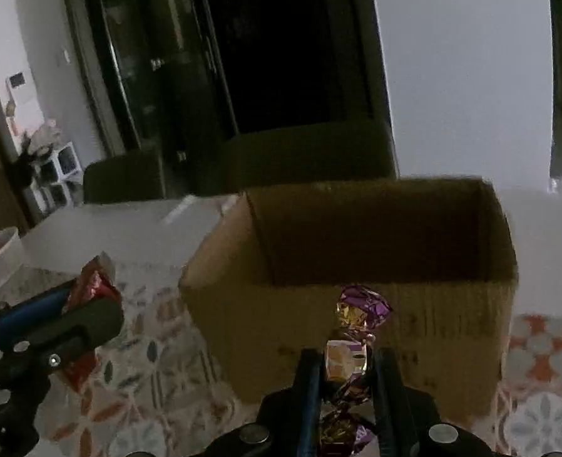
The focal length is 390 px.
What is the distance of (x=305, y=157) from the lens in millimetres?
740

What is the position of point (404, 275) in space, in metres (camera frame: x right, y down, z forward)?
(0.123, 0.047, 0.370)

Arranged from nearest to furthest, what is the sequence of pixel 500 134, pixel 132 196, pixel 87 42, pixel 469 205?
pixel 469 205 < pixel 132 196 < pixel 500 134 < pixel 87 42

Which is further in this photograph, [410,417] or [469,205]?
[469,205]

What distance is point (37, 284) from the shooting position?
699mm

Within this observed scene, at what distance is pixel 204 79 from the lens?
167.3 cm

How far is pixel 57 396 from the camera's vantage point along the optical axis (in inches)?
15.89

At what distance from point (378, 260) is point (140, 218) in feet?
2.071

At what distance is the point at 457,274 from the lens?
34.7 cm

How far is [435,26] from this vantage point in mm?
1078

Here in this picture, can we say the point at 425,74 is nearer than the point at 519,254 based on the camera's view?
No

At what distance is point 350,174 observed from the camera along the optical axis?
70.5 cm

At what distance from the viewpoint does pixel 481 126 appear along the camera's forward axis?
1192mm

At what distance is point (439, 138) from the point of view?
4.211 feet

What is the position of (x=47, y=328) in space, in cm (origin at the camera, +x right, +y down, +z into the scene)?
(-8.7, 3.4, 11.9)

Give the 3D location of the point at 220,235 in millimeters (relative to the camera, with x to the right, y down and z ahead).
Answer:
(-52, 6, 330)

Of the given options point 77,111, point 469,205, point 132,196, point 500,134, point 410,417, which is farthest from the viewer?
point 77,111

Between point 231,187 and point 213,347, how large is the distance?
1.812 feet

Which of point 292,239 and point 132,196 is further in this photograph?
point 132,196

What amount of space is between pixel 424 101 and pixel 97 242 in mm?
1108

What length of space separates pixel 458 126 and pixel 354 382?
1340 mm

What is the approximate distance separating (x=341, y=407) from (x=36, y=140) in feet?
8.021

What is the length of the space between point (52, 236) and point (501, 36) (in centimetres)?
148.3
